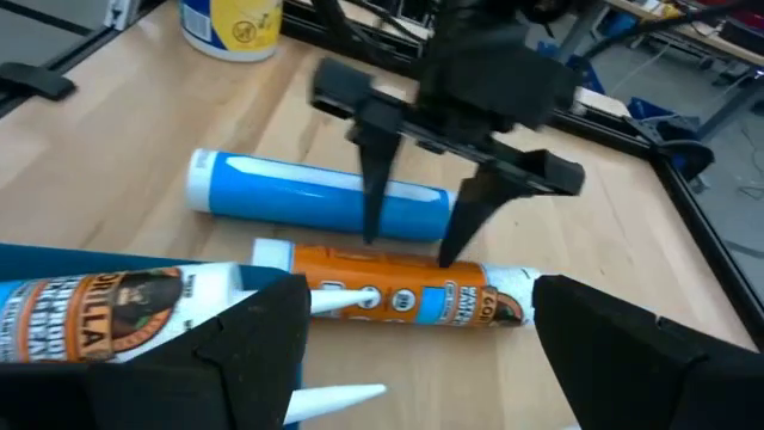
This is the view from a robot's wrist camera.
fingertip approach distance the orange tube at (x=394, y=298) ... 130 mm.
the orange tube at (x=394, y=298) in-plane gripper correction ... Left by 4 mm, then down by 87 mm.
